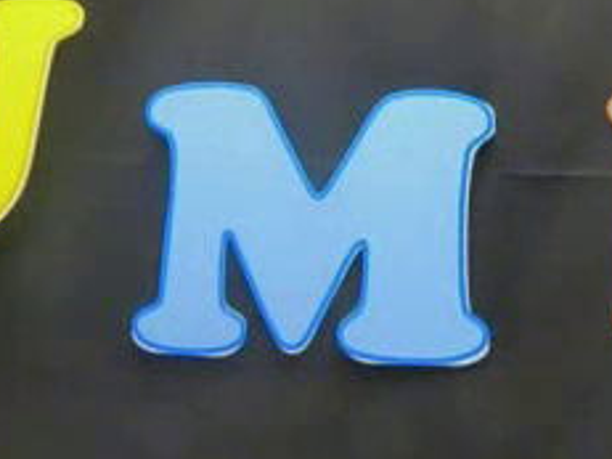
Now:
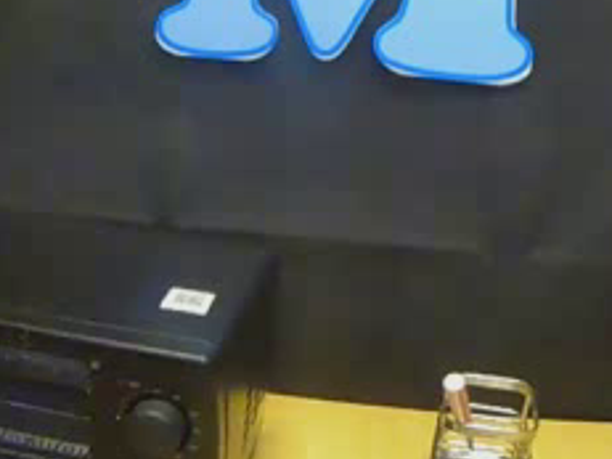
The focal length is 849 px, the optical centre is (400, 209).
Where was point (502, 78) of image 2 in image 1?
[461, 359]
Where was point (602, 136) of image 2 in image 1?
[564, 403]
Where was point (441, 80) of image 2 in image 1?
[404, 366]
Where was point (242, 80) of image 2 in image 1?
[215, 375]
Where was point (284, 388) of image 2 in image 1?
out of view
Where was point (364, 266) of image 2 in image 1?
out of view
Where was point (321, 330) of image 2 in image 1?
out of view
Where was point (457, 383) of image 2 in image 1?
out of view
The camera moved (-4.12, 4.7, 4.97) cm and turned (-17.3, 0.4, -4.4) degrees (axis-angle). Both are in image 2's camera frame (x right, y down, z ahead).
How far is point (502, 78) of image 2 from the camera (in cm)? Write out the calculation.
In image 1: (461, 359)
Lens distortion: too large to triangulate
Estimated depth: about 71.6 cm
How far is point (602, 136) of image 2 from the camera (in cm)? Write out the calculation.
In image 1: (564, 403)
Lens distortion: too large to triangulate
Estimated depth: about 72.7 cm
